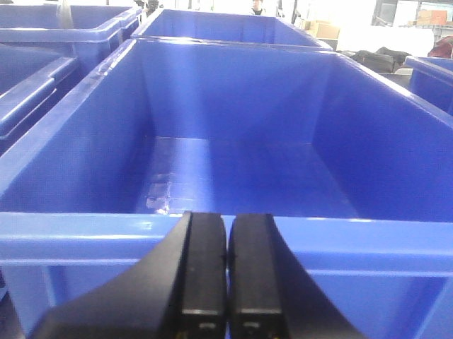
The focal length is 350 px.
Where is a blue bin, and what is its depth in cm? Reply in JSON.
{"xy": [165, 22], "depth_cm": 97.6}
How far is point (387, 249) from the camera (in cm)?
14.7
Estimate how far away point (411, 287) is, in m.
0.173
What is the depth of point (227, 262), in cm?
9.3
